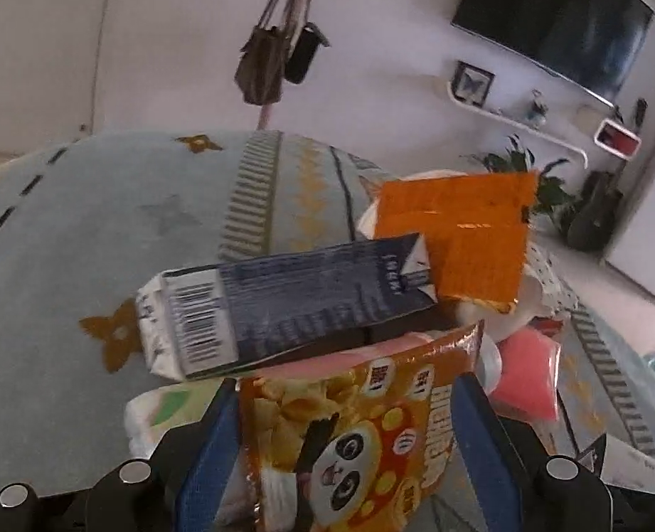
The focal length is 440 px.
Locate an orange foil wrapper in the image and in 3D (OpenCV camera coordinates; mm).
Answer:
[466, 240], at (72, -13, 218)

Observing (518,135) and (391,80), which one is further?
(518,135)

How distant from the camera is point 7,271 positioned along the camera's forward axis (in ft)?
0.617

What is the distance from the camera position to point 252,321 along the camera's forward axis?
0.160m

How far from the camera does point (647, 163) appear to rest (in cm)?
214.5

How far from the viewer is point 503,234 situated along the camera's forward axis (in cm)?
20.6

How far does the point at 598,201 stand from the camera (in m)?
2.191

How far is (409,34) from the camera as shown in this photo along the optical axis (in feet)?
5.176

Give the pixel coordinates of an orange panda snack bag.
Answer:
(353, 447)

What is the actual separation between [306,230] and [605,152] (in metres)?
2.442

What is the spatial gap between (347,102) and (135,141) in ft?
5.083

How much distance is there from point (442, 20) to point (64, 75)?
5.117 ft

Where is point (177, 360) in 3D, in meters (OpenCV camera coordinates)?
(-0.052, 0.032, 0.143)

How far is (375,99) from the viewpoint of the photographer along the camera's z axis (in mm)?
1743

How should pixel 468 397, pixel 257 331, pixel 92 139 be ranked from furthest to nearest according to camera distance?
pixel 92 139, pixel 257 331, pixel 468 397

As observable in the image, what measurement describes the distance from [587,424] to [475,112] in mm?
1864

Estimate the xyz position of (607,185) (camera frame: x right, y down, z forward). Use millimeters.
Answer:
(1630, -481, 2152)

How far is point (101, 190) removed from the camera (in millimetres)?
263

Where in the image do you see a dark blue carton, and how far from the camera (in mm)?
[281, 304], 169 mm

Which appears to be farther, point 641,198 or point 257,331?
point 641,198
